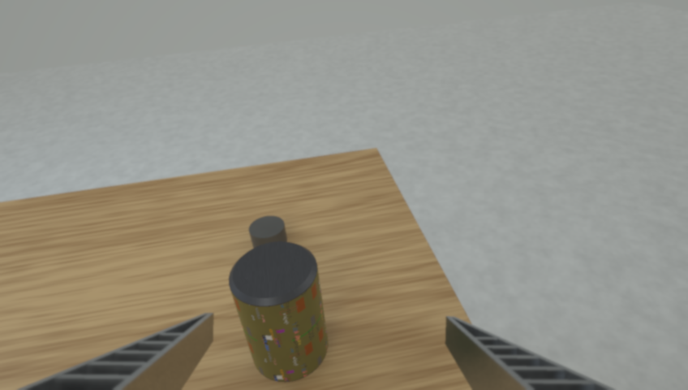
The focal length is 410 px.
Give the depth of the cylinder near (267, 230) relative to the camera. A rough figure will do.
About 515 mm

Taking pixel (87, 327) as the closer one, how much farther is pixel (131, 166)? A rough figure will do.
About 1861 mm

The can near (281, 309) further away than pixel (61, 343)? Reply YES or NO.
NO

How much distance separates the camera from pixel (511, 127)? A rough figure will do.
About 2385 mm

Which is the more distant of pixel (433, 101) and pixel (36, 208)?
Pixel (433, 101)

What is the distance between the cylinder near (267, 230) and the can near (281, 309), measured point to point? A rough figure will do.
About 212 mm

